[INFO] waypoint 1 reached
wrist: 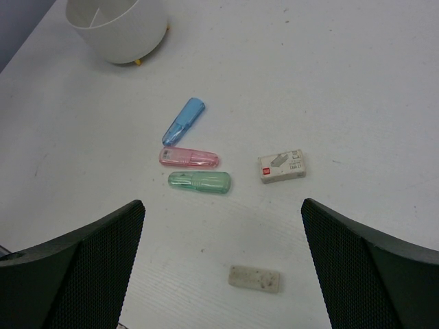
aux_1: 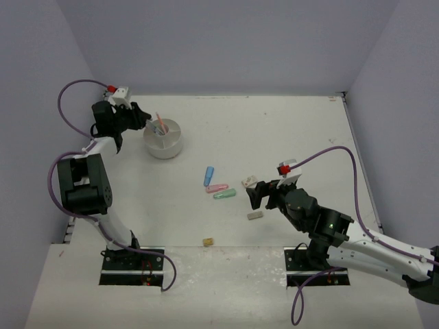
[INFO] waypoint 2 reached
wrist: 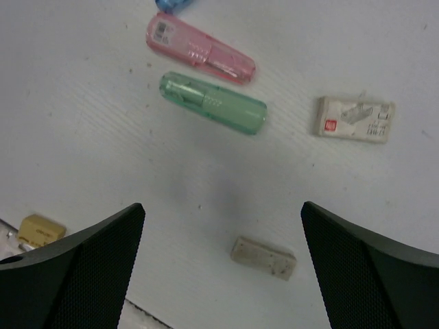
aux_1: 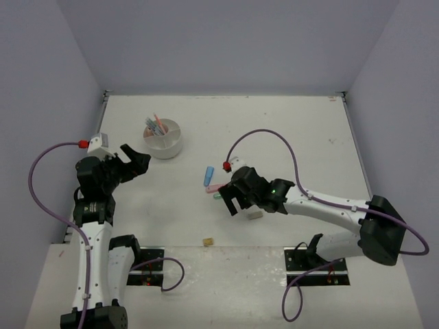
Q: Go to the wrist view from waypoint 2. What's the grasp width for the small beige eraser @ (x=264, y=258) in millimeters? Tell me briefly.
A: Somewhere near 22 mm.
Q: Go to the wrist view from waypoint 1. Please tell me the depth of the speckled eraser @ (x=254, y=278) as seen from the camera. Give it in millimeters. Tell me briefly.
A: Estimated at 290 mm.
